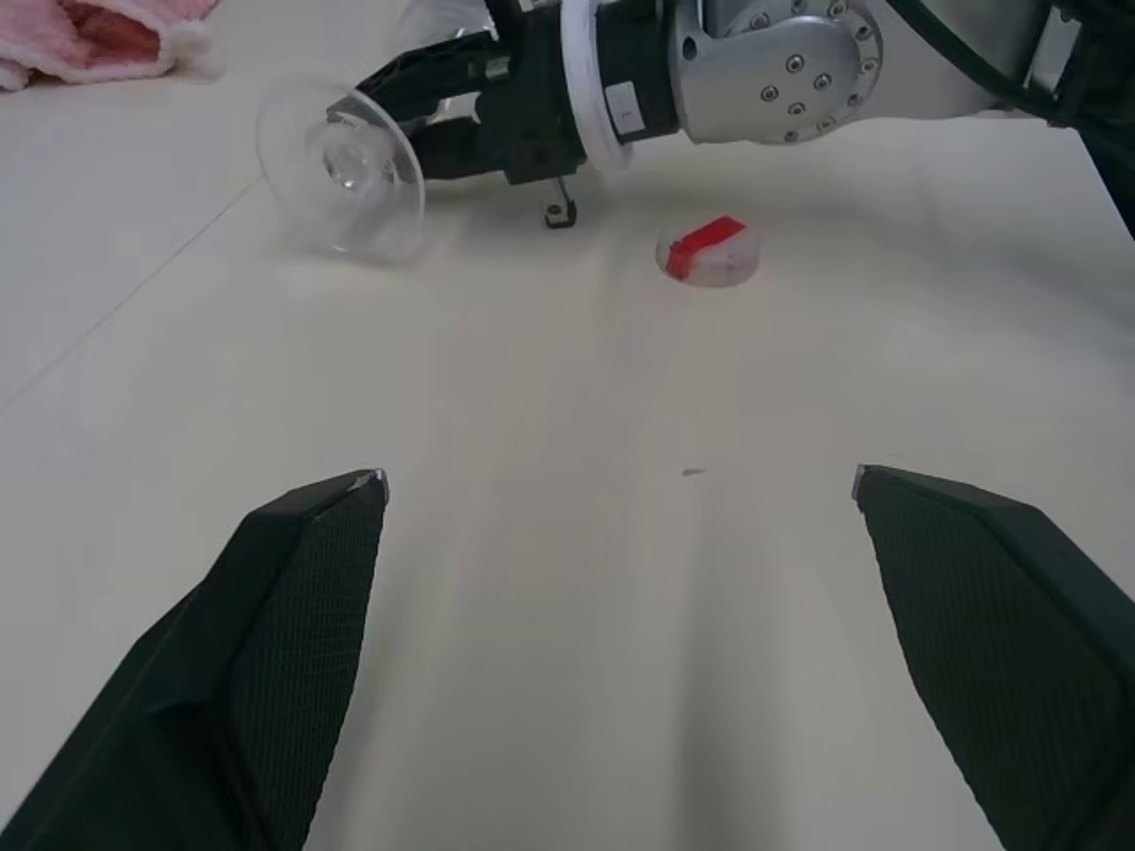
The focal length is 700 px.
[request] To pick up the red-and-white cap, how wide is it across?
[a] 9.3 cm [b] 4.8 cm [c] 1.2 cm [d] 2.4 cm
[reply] d
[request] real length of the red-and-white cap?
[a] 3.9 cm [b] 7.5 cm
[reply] a
